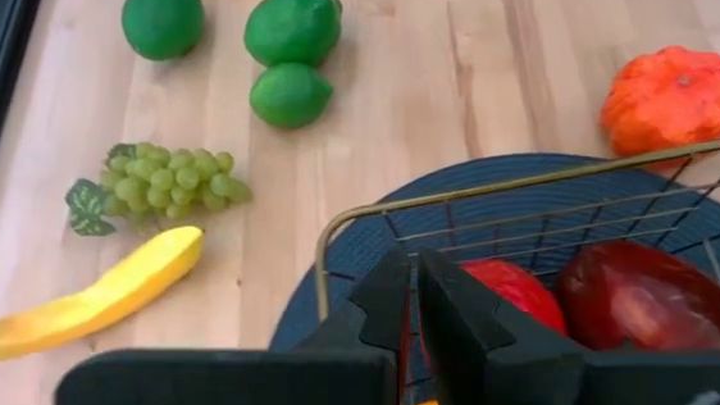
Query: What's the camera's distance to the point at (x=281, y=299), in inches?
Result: 12.8 inches
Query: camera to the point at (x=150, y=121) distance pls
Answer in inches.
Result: 16.4 inches
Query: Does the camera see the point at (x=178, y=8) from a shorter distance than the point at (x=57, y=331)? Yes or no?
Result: no
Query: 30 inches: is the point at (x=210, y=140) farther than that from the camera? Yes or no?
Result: no
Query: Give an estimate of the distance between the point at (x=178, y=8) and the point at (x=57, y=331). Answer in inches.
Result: 11.7 inches
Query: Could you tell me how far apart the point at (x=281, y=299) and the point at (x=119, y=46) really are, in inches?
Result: 13.9 inches
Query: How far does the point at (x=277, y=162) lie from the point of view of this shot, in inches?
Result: 14.3 inches
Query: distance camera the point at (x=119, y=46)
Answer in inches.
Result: 18.3 inches
